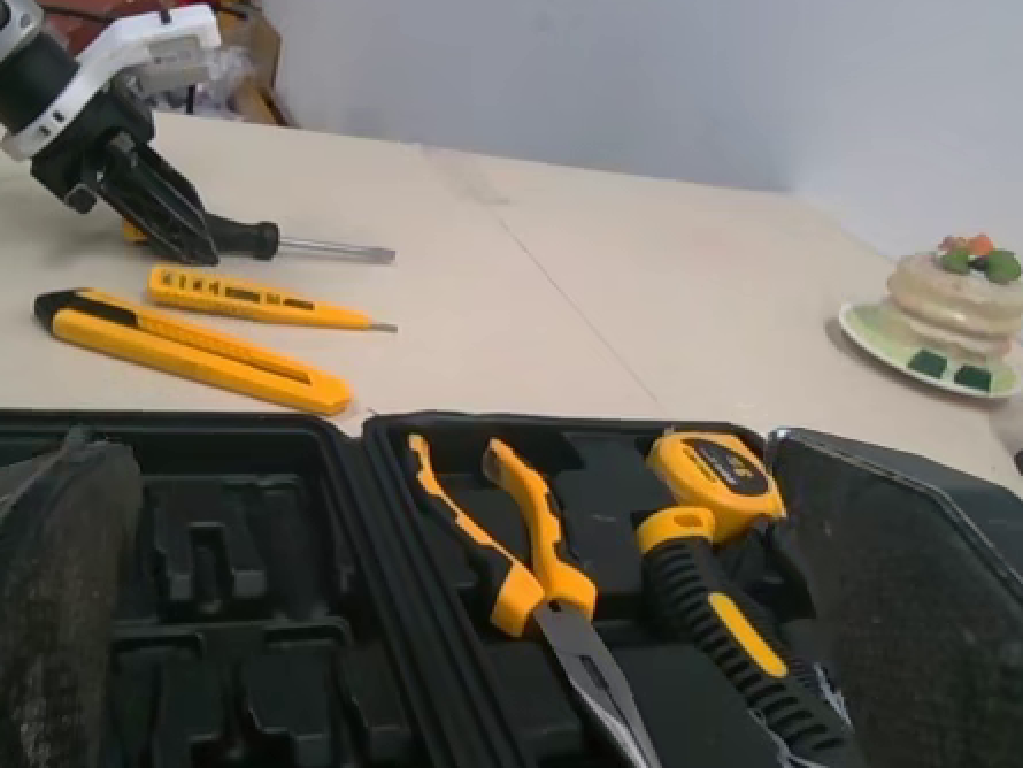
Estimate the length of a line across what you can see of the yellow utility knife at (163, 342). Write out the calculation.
Real span ≈ 14.5 cm
Opposite edges: (35, 300), (347, 404)
Span in the image = √((347 - 35)² + (404 - 300)²) = 329 px
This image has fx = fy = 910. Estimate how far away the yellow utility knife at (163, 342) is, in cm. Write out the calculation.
Depth = focal length · real span / span in the image = 910 · 14.5 / 329 = 40.1 cm
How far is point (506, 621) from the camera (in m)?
0.27
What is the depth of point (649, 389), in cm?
47.7
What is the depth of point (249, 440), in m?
0.32
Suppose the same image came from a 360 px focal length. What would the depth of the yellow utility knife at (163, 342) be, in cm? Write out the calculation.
Depth = focal length · real span / span in the image = 360 · 14.5 / 329 = 15.9 cm
